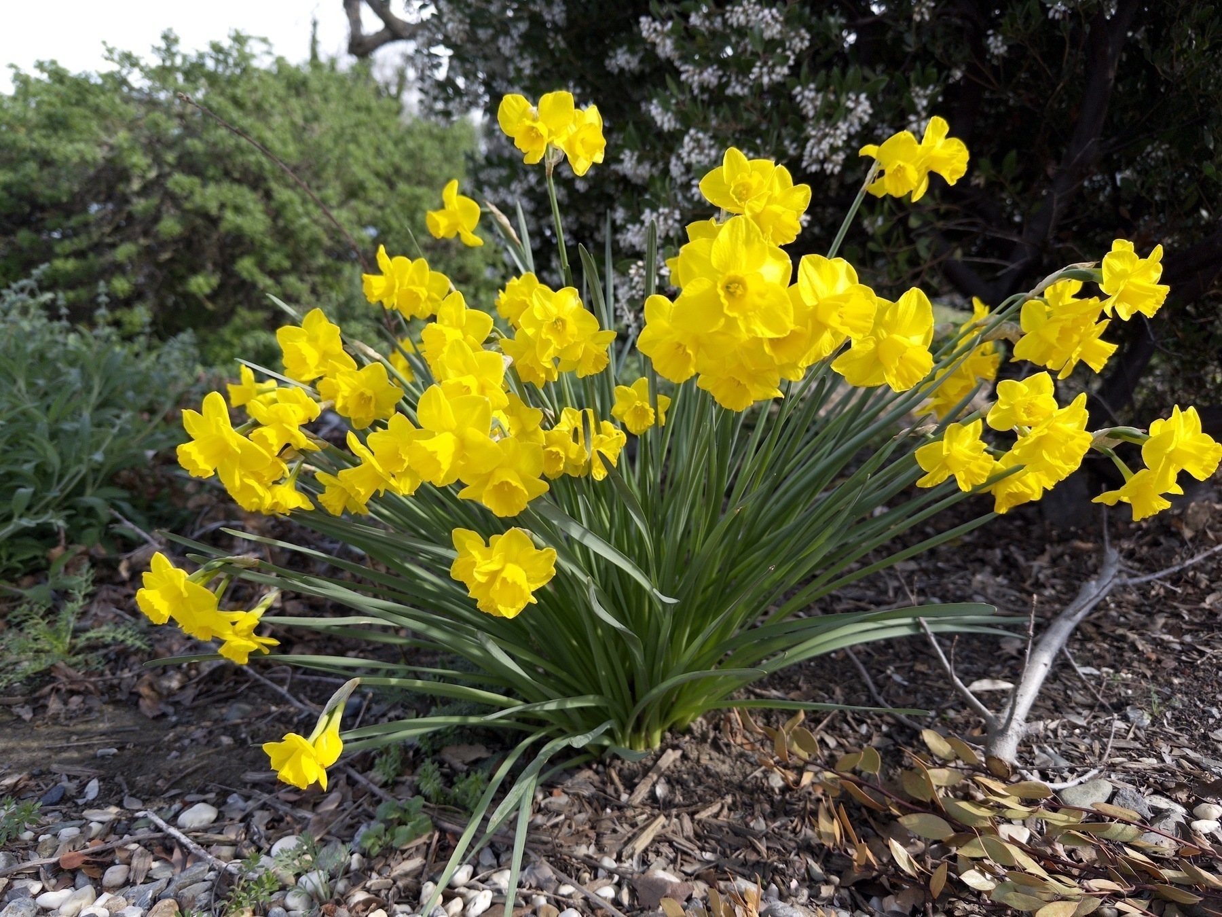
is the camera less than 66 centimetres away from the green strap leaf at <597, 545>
Yes
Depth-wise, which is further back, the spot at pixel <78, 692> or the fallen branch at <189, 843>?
The spot at pixel <78, 692>
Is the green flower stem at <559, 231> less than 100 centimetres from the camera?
Yes
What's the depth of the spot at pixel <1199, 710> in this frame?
67.4 centimetres
